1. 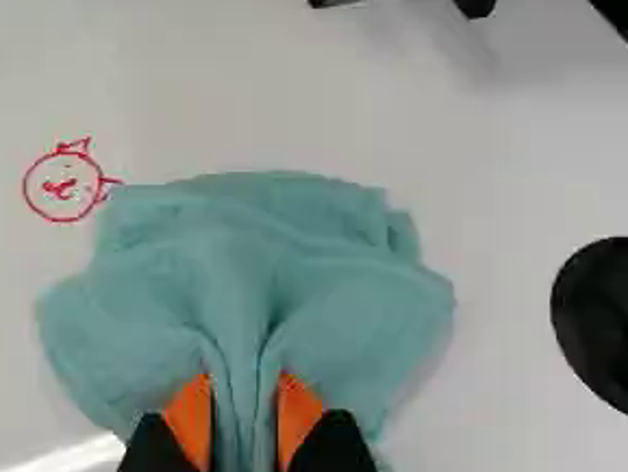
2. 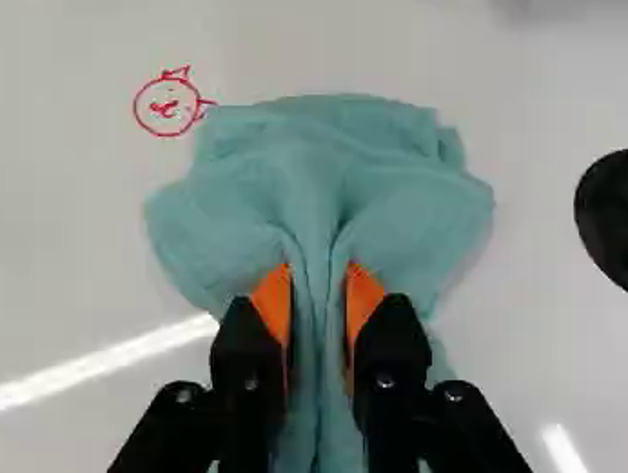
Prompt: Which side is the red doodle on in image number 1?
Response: Left

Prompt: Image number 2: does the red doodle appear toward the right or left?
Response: Left

